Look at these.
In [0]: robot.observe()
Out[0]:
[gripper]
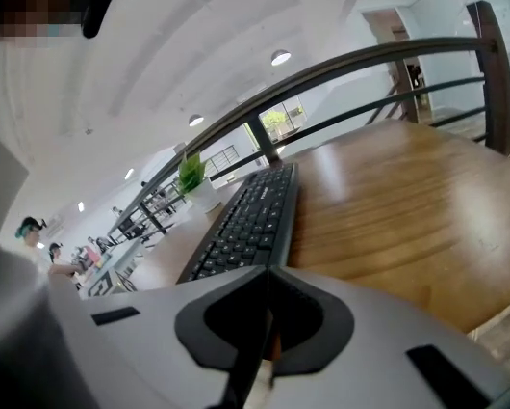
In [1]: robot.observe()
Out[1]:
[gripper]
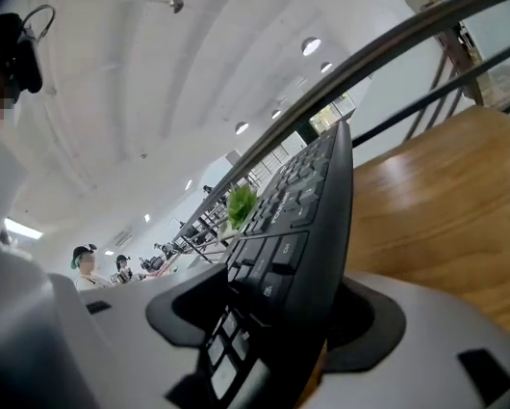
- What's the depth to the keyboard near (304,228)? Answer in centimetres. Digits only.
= 9.7
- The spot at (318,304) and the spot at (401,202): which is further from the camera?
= spot at (401,202)
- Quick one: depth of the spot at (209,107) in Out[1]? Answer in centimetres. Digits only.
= 404.8
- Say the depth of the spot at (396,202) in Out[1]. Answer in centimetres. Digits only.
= 19.8
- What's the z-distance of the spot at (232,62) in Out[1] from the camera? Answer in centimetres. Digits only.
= 290.6
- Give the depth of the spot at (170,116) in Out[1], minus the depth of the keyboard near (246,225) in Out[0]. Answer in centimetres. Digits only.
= 309.3
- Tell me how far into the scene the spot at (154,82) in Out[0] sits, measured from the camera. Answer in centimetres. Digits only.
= 270.5
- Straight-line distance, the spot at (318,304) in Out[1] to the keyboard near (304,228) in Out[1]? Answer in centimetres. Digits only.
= 4.9
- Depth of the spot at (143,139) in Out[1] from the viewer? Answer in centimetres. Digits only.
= 315.3
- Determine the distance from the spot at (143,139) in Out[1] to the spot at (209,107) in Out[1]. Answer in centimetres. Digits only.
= 220.8
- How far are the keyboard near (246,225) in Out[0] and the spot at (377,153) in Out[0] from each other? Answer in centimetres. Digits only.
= 31.2
